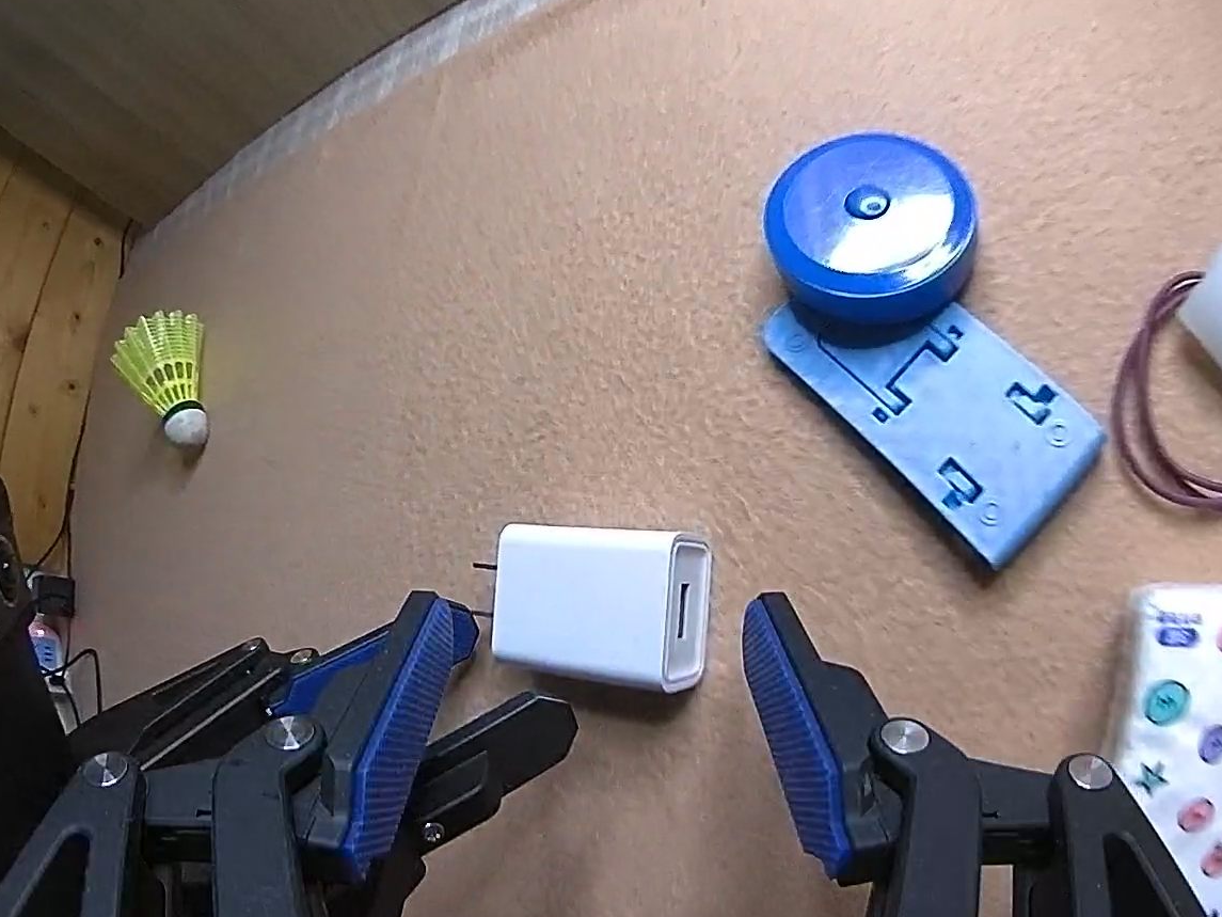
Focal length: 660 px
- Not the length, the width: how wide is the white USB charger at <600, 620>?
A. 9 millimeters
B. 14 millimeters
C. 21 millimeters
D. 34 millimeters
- D. 34 millimeters
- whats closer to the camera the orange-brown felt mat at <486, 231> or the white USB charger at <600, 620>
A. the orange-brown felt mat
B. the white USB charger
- B. the white USB charger
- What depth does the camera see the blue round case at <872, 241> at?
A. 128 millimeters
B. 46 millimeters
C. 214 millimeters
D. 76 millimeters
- A. 128 millimeters
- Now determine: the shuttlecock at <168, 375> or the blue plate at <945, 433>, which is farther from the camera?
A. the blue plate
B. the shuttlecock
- B. the shuttlecock
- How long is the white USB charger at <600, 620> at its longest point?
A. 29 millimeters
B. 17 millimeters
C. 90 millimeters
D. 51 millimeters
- D. 51 millimeters
